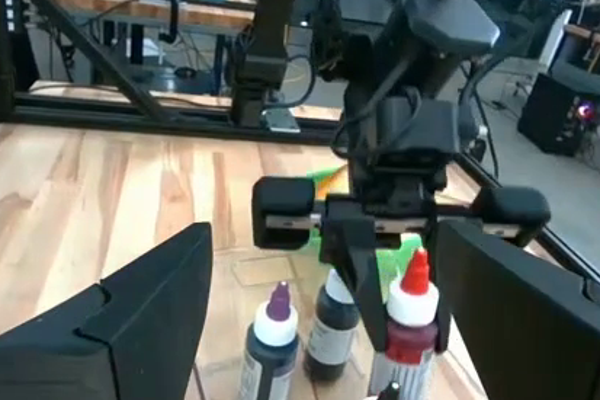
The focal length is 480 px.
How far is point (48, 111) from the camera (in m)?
0.696
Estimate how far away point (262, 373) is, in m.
0.299
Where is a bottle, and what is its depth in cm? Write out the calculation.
Pixel: (270, 352)
Edge pixels: (244, 352), (294, 360)
Apparent size = sqrt((294 - 244)**2 + (360 - 352)**2) = 51 px
Physical size ~ 3.2 cm
Depth = focal length * physical size / apparent size = 480 * 3.2 / 51 = 30.1 cm
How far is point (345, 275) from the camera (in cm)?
30.6
